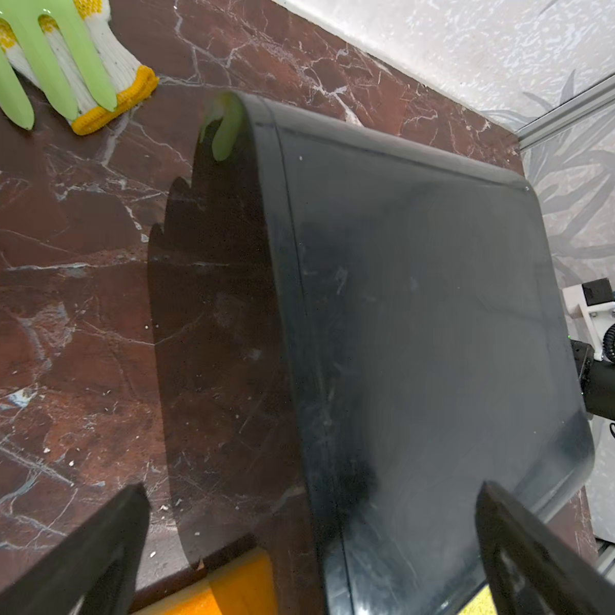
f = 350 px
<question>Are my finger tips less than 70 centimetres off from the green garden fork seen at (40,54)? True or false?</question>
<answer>True.</answer>
